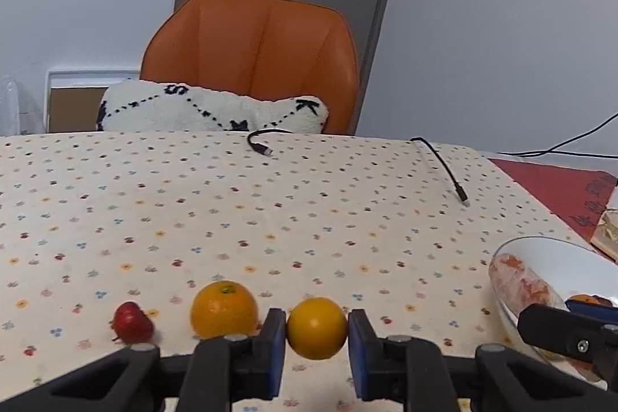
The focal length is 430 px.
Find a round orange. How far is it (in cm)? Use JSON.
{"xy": [224, 307], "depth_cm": 22.6}
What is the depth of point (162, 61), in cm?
83.0
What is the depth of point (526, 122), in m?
1.101
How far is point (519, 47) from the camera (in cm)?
108.9
